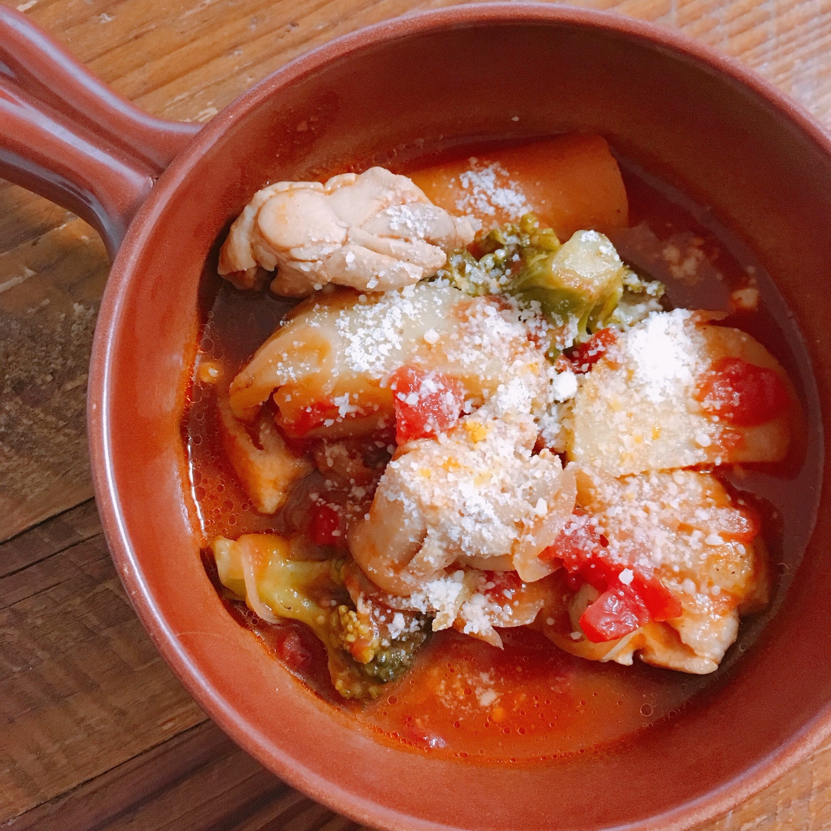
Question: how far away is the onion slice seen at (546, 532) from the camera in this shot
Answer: 9.0 inches

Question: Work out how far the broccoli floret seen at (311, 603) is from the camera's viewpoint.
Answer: 9.5 inches

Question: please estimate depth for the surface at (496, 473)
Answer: 8.9 inches

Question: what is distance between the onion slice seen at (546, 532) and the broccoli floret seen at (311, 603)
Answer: 2.0 inches

